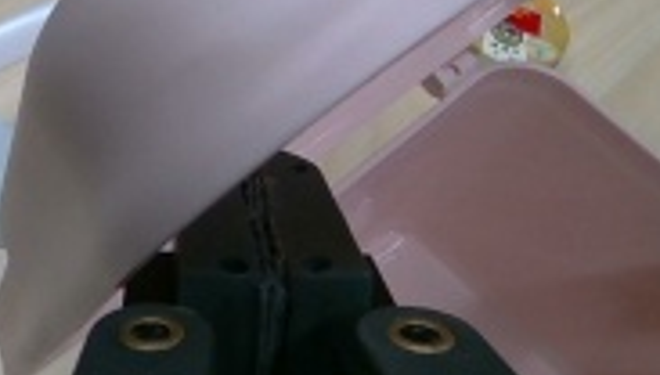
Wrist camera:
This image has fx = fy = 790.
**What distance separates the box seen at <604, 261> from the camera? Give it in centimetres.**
32.9 centimetres

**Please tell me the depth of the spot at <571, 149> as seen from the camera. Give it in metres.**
0.310 metres

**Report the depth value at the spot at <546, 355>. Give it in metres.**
0.374 metres

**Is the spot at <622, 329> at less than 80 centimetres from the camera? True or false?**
true

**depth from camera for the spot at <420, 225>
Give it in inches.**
15.1 inches

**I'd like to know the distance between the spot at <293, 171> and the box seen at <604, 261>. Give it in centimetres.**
24.1 centimetres

